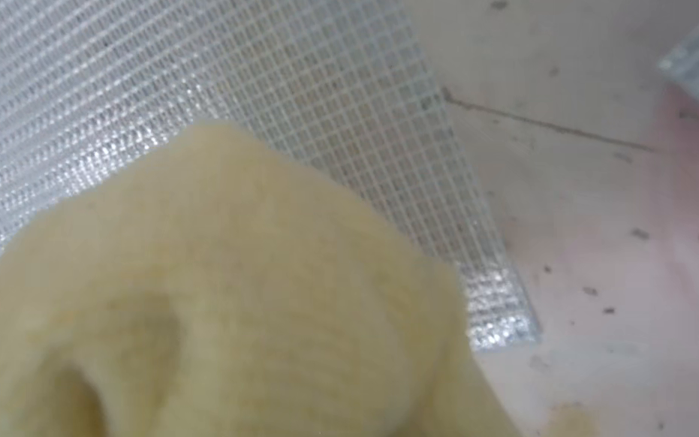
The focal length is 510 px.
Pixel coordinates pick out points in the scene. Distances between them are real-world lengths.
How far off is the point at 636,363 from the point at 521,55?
72 millimetres

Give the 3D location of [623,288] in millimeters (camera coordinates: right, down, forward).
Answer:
(54, 12, 127)

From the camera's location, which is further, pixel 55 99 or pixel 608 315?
pixel 608 315

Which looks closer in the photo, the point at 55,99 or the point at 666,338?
the point at 55,99

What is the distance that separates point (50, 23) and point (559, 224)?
0.386 feet

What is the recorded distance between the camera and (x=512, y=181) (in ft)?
0.379

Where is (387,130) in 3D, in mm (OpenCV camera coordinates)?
(7, -18, 111)

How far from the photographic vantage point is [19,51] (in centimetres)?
10.3

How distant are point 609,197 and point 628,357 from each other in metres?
0.038

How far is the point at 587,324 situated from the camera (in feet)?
0.432

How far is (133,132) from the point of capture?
0.112 metres

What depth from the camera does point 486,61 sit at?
0.103m

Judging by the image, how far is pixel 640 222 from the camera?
11.9 centimetres

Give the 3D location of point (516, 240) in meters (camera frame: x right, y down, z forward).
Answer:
(0.033, 0.003, 0.122)

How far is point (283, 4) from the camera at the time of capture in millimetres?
98

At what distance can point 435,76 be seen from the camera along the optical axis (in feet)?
0.345

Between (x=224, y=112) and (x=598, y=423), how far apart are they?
0.366 feet

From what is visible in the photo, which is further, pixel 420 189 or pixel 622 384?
pixel 622 384

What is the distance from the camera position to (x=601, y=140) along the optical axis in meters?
0.111

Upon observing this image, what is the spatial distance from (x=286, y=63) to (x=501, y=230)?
0.057 metres
